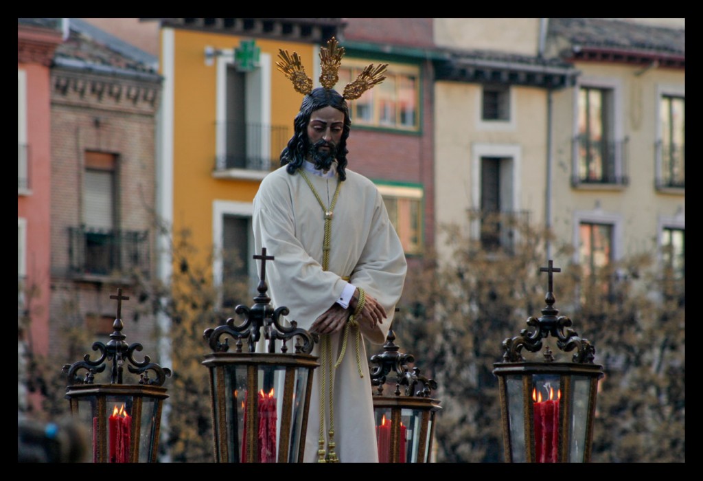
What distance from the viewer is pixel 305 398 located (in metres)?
11.3

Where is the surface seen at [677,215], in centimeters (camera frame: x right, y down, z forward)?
(736, -57, 5396)

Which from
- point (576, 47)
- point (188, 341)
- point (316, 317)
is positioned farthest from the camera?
point (576, 47)

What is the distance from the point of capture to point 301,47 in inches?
1965

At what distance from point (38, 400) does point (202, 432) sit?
4.10m

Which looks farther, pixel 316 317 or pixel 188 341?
pixel 188 341

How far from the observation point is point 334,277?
11965 millimetres

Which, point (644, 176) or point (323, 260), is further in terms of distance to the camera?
point (644, 176)

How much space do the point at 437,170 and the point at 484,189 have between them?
3.75ft

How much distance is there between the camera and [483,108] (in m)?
52.6

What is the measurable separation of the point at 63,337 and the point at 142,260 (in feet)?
11.6

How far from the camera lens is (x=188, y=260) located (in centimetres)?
4494

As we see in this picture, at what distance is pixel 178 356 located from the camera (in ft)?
135

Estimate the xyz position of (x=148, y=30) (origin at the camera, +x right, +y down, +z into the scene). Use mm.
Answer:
(-4042, -4178, 47611)

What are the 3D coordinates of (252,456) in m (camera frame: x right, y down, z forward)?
(-0.46, 1.00, 11.04)

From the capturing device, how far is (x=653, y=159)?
53839 millimetres

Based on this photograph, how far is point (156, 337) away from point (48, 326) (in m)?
2.89

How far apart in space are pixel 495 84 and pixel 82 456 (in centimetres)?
4546

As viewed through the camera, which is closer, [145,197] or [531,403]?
[531,403]

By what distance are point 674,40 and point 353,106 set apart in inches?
391

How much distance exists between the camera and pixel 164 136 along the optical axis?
47.6 meters

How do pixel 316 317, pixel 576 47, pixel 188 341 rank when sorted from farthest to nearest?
1. pixel 576 47
2. pixel 188 341
3. pixel 316 317

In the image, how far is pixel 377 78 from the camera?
498 inches
